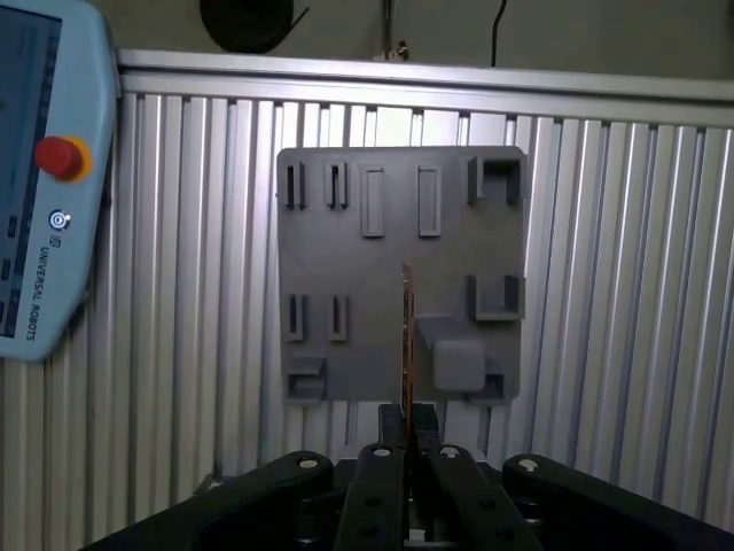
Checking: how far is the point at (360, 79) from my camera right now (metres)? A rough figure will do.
Looks like 0.38 m.
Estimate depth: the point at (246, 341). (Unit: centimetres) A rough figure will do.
About 40 cm.
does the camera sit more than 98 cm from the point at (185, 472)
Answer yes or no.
No
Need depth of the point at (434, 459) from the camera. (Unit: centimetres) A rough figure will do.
About 12 cm from the camera.
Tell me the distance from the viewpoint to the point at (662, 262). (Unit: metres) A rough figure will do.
I'd estimate 0.39 m.
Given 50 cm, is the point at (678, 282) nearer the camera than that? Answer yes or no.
Yes
